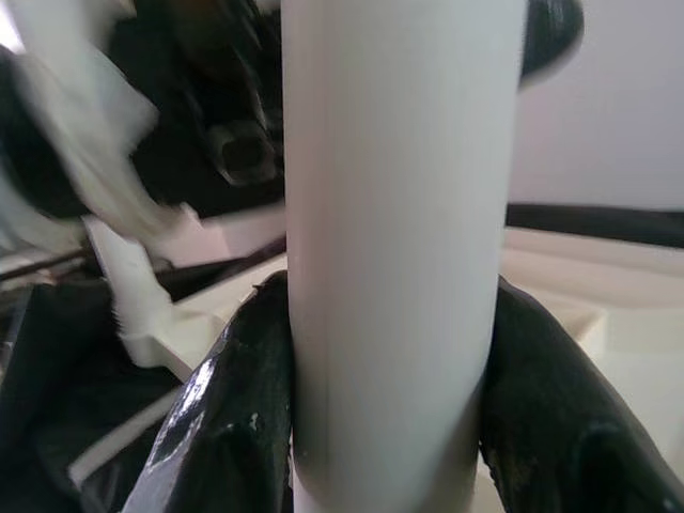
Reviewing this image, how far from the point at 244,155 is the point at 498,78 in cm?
4.7

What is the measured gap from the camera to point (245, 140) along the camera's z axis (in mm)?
82

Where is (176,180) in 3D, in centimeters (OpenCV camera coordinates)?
(-3.3, -1.4, 8.6)

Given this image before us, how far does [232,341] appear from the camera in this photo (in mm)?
68

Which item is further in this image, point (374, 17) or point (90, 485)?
point (90, 485)

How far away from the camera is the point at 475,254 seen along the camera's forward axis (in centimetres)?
6.2

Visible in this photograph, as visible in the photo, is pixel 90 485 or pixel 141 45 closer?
pixel 141 45

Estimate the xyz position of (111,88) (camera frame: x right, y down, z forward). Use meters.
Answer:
(-0.043, -0.030, 0.079)

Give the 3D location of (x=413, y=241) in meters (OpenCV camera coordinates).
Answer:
(0.010, -0.001, 0.059)

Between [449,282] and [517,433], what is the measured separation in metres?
0.023

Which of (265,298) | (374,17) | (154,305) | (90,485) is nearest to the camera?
(374,17)

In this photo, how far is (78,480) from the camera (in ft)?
0.863

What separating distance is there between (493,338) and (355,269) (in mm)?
27

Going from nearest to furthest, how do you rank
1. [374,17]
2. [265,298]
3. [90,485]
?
[374,17] < [265,298] < [90,485]

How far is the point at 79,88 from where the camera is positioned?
0.078 metres

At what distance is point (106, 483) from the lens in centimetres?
25.8

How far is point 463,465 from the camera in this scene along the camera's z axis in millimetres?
71

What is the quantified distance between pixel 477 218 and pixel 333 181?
0.021 meters

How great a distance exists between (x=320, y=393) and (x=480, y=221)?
0.036 meters

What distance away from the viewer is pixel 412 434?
0.216ft

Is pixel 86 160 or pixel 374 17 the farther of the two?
pixel 86 160

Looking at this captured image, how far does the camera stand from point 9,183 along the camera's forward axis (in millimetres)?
92
